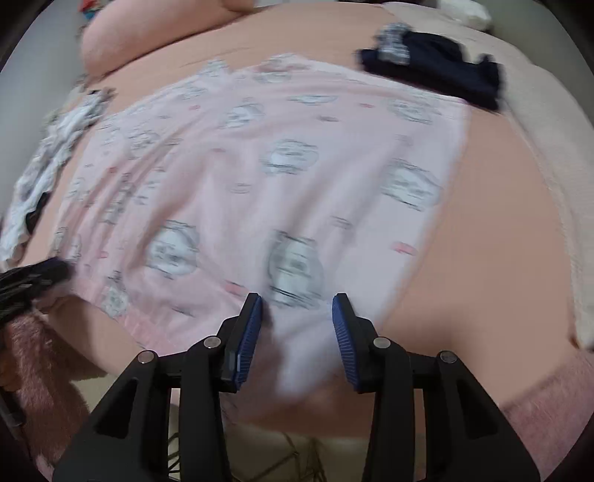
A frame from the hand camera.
### what depth is the navy shorts @ (437, 71) at
Tell me briefly.
176 mm from the camera.

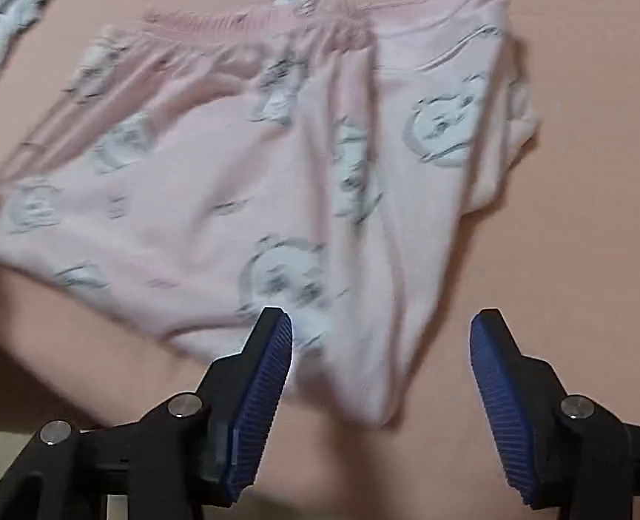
### what depth is the shorts @ (260, 164) at
Tell me briefly.
184 mm from the camera.

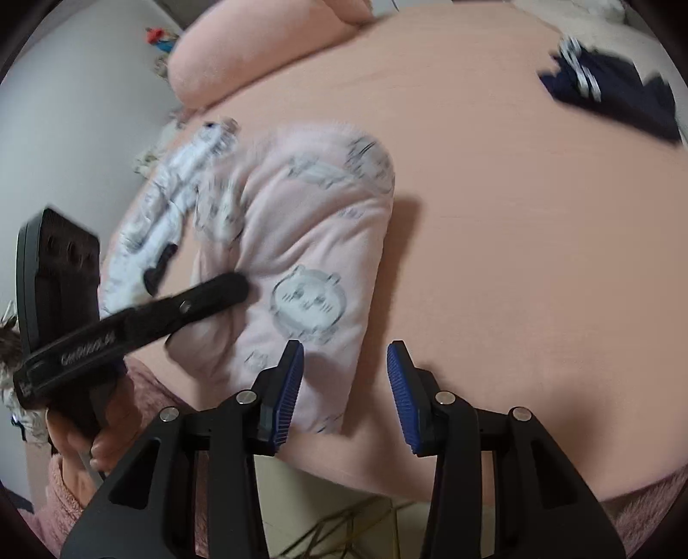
### what depth is the spot at pixel (539, 339) at
Tell me briefly.
122 mm from the camera.

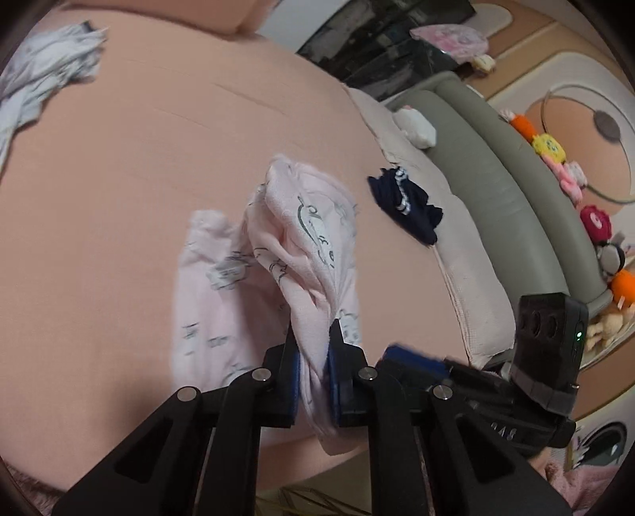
### what depth is the pink garment @ (222, 310) at
Tell me briefly.
163 mm from the camera.

